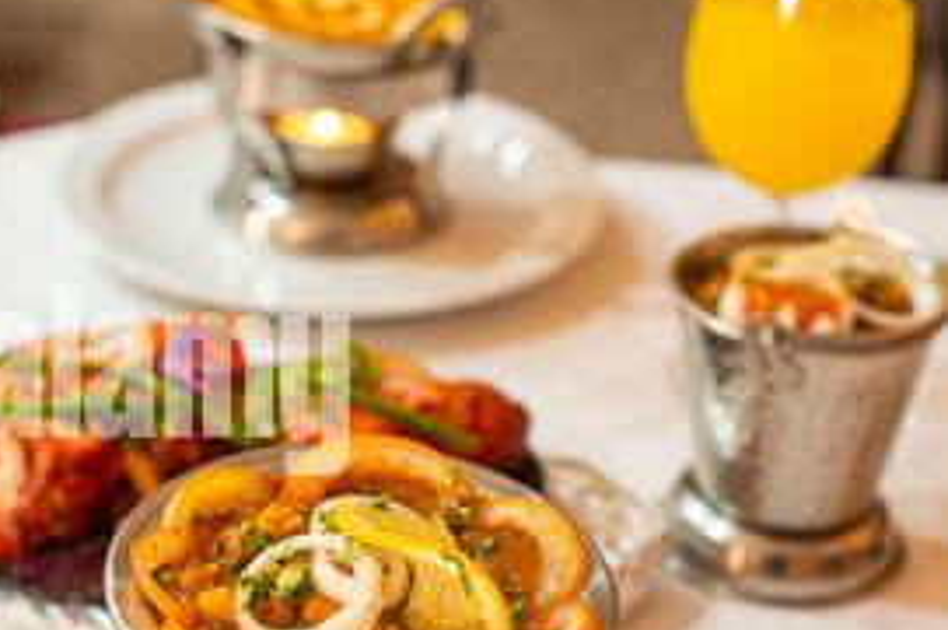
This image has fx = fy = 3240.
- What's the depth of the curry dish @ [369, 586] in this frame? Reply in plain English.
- It's 76.2 cm away.
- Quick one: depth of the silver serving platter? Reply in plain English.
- 99.5 cm or so.
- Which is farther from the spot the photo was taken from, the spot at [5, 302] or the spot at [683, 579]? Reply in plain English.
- the spot at [5, 302]
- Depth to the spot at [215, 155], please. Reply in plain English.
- Looks like 136.9 cm.
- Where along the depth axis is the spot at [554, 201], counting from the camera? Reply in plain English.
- It's 130.4 cm away.
